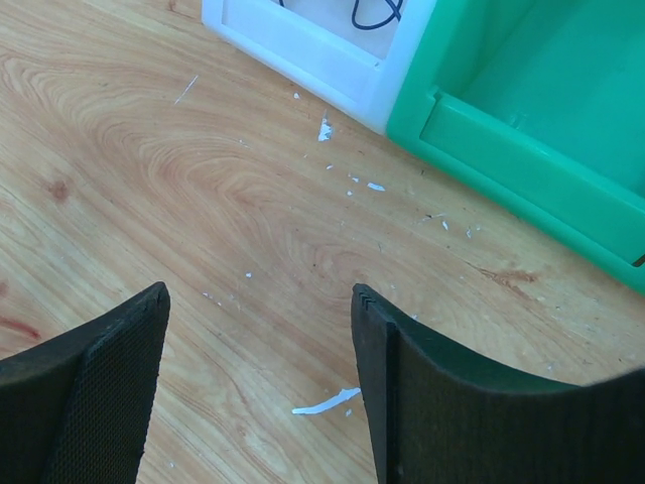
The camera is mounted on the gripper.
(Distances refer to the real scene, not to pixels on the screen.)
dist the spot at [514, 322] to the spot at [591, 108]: 0.10 metres
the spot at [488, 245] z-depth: 0.20 metres
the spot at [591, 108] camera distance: 0.21 metres
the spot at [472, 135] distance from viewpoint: 0.17 metres
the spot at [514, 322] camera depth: 0.20 metres
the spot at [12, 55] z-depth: 0.30 metres
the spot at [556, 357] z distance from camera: 0.19 metres
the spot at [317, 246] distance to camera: 0.22 metres
